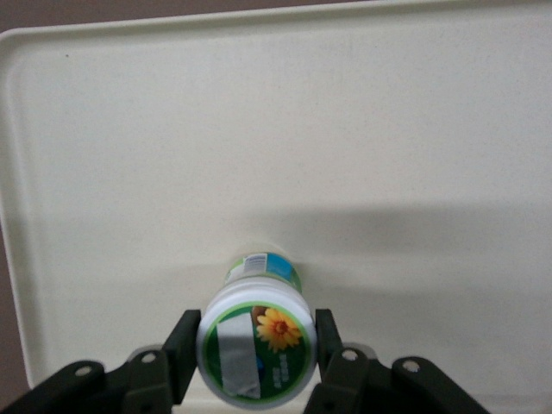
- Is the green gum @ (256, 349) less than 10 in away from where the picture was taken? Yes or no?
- yes
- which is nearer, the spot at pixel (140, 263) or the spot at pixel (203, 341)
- the spot at pixel (203, 341)
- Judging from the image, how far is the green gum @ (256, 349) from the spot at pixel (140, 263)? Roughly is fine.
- 5 in
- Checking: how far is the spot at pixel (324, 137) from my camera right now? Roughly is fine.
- 8 in
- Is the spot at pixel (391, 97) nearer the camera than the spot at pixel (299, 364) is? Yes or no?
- no
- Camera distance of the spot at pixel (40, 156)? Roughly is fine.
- 9 in
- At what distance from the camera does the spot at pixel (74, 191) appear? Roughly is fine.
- 9 in
